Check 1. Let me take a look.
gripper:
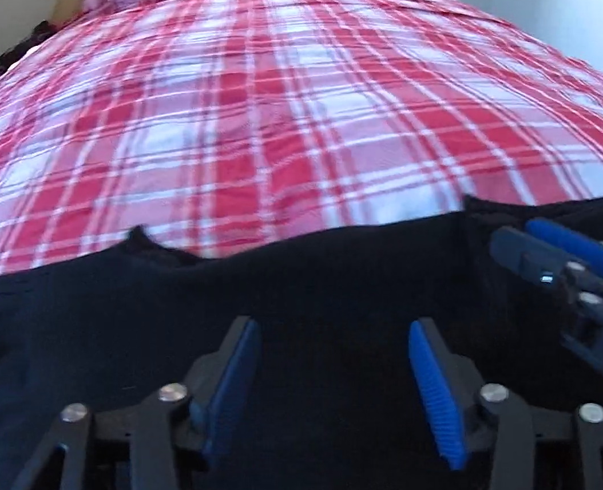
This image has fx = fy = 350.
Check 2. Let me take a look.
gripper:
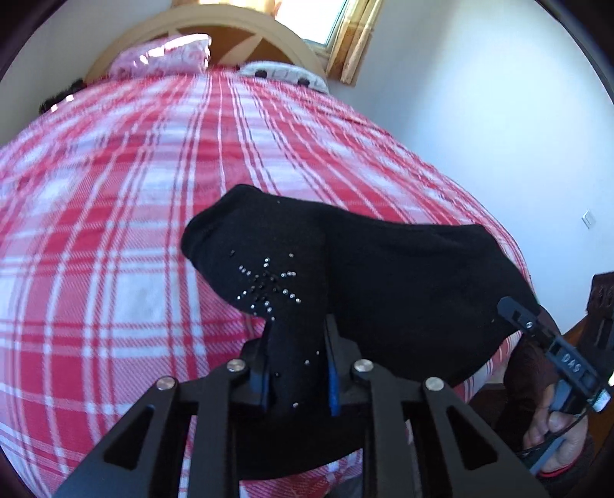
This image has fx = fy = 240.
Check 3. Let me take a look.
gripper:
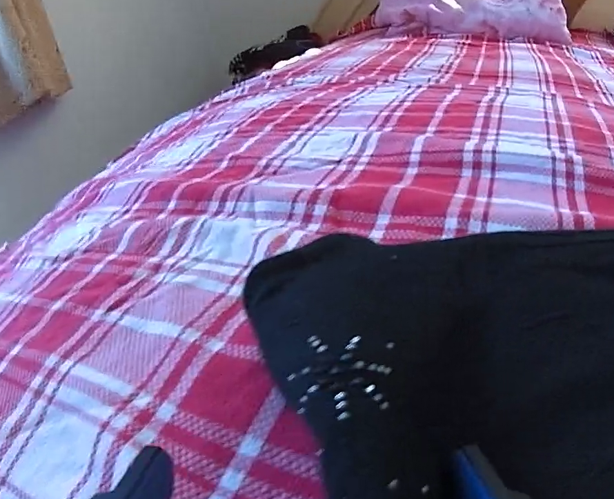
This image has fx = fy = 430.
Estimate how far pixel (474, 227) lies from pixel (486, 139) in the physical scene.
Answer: 13.8 cm
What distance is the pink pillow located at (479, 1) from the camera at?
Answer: 95.0 cm
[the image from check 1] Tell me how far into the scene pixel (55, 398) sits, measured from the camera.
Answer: 12.8 cm
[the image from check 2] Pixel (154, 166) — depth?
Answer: 25.1 cm
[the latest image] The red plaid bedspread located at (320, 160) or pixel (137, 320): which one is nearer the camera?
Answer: pixel (137, 320)
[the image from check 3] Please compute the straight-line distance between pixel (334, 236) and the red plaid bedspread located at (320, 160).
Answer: 18.1 cm
